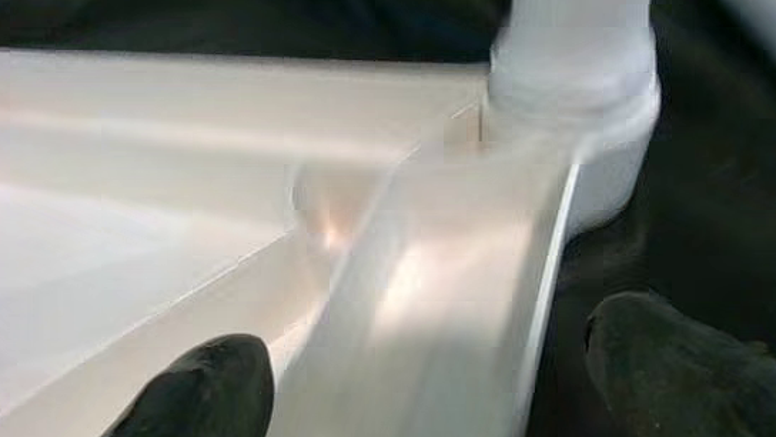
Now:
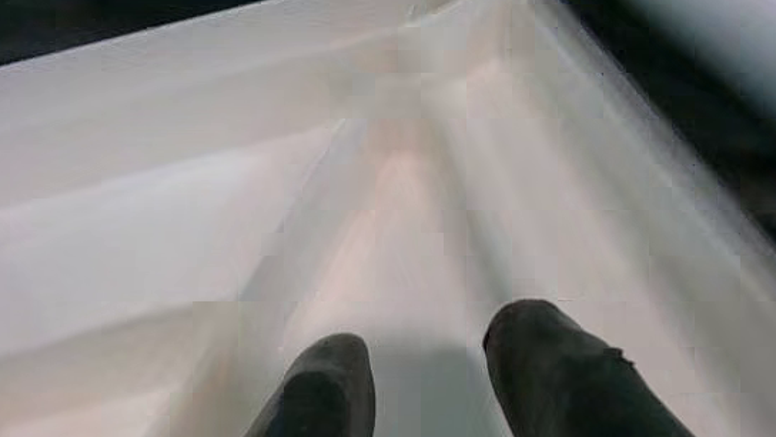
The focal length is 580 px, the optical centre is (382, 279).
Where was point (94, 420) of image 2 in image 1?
out of view
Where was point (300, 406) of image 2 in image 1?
on the gripper
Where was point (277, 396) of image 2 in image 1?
on the gripper
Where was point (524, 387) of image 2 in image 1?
on the gripper
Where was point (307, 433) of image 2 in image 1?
on the gripper
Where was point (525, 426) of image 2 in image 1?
on the gripper
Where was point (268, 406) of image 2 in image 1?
on the gripper
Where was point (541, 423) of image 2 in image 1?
on the gripper
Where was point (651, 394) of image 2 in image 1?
on the gripper
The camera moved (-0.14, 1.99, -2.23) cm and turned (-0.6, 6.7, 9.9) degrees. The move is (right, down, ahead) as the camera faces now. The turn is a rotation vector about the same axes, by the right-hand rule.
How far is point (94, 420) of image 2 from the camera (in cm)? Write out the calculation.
Match in image 1: out of view, so can't triangulate
Estimated depth ≈ 12.8 cm
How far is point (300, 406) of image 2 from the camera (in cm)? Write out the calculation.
Match in image 1: it moves with the camera, so can't triangulate
Estimated depth ≈ 7.3 cm
